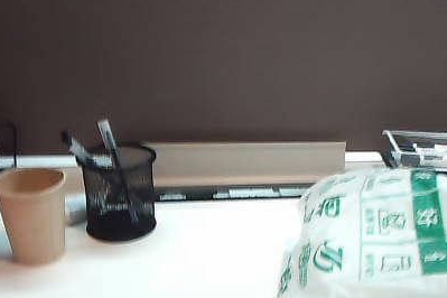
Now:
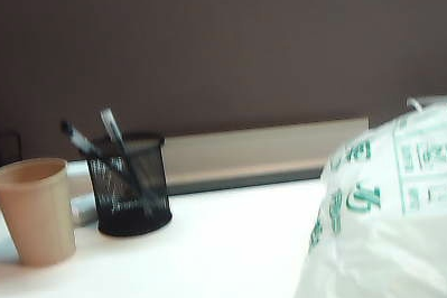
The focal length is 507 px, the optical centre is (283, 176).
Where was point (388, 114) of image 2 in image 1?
[367, 138]
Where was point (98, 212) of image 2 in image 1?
[87, 212]
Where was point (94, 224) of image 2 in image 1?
[83, 224]
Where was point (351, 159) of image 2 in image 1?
[322, 213]
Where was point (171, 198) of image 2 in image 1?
[157, 205]
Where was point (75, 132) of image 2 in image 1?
[74, 142]
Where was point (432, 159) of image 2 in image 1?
[390, 225]
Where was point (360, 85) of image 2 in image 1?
[342, 109]
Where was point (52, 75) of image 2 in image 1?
[51, 73]
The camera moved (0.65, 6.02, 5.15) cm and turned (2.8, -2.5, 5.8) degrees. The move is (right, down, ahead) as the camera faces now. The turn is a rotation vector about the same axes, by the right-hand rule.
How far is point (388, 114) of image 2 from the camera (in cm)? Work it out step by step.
Match in image 1: (367, 138)
Lens distortion: small
Without the rotation = (367, 138) rotated by (-2.8, 2.5, -5.8) degrees = (387, 153)
Parallax in y = 153 − 114 = 39 px
Pixels from centre = 153 − 176 = -23 px
Depth = (focal length × move down − pixels from centre × move ahead) ÷ parallax = (507 × 6.02 − (-23) × 5.15) ÷ 39 = (3052.14 − (-118.45)) ÷ 39 = 3170.59 ÷ 39 = 81.3 cm
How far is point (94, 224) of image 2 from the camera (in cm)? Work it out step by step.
Match in image 1: (83, 224)
Lens distortion: small
Without the rotation = (83, 224) rotated by (-2.8, 2.5, -5.8) degrees = (114, 267)
Parallax in y = 267 − 224 = 43 px
Pixels from centre = 267 − 176 = 91 px
Depth = (focal length × move down − pixels from centre × move ahead) ÷ parallax = (507 × 6.02 − 91 × 5.15) ÷ 43 = (3052.14 − 468.65) ÷ 43 = 2583.49 ÷ 43 = 60.1 cm
